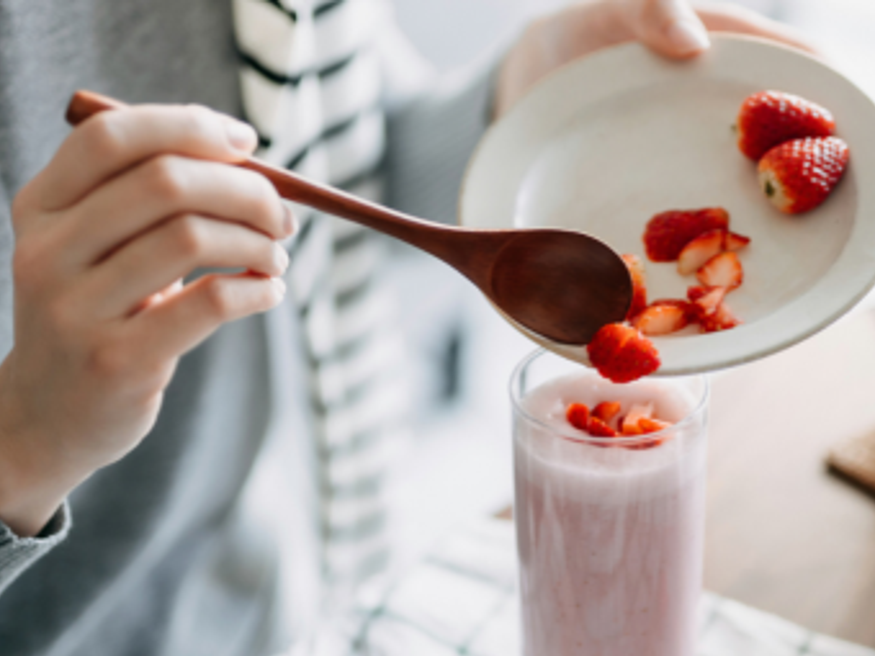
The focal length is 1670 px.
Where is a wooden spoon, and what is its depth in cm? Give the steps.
Location: (492, 261)
Edge pixels: (70, 101), (626, 307)
Apparent span = √((626 - 70)² + (307 - 101)²) = 593 px
Real span ≈ 22.2 cm
Distance = focal length · real span / apparent span = 1670 · 22.2 / 593 = 62.5 cm
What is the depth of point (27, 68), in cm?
77.4
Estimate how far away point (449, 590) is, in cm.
78.1
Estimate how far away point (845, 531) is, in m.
0.80
